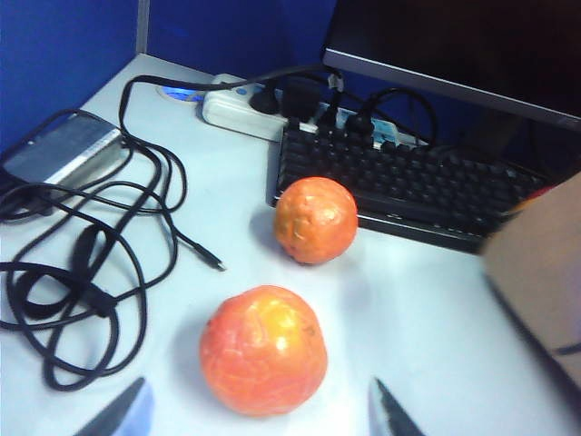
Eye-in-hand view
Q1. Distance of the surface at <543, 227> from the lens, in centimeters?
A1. approx. 35.0 cm

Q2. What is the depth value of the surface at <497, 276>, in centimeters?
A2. approx. 40.4 cm

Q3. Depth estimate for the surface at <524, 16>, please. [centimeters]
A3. approx. 40.2 cm

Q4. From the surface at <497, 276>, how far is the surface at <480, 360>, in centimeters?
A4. approx. 9.3 cm

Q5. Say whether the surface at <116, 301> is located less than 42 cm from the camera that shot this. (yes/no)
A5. yes

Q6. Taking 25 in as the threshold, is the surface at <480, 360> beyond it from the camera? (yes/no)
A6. no

